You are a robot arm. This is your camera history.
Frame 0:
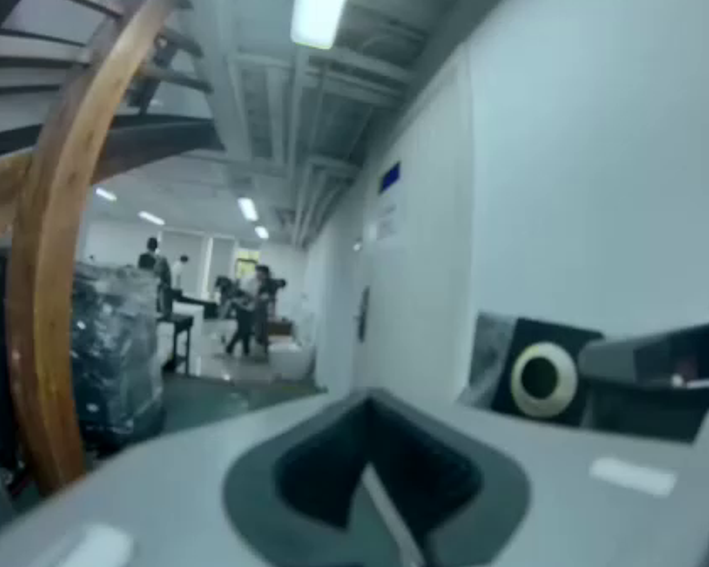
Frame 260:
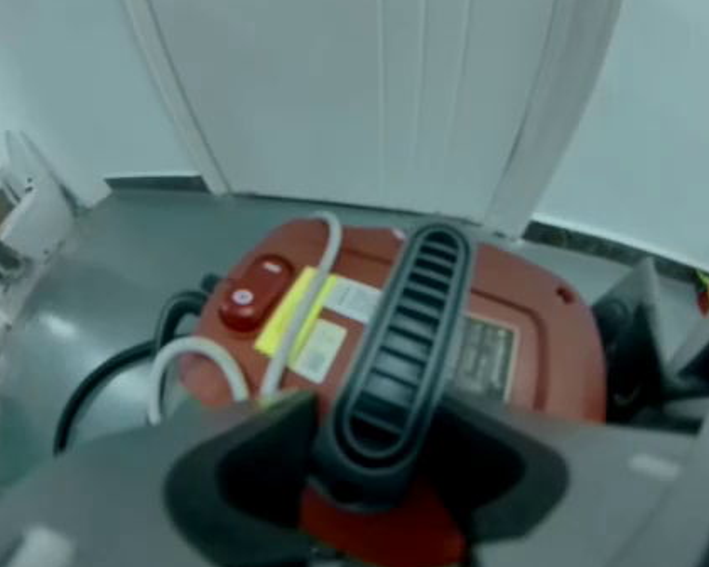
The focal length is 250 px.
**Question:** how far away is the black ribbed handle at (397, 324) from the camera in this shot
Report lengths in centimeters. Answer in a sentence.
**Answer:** It's 9.1 centimetres away.

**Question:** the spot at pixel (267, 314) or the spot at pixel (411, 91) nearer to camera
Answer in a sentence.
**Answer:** The spot at pixel (267, 314) is in front.

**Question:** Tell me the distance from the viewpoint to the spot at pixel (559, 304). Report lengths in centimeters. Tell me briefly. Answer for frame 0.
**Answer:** 42.6 centimetres or so.

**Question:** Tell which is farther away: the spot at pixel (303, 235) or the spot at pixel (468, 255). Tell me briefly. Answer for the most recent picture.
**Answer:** The spot at pixel (303, 235), I'd say.

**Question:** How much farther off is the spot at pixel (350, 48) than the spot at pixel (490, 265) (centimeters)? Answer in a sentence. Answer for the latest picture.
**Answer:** The spot at pixel (350, 48) is farther by 24.3 centimetres.

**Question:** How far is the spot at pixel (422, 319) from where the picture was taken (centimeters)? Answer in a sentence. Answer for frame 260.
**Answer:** The spot at pixel (422, 319) sits about 9.4 centimetres away.

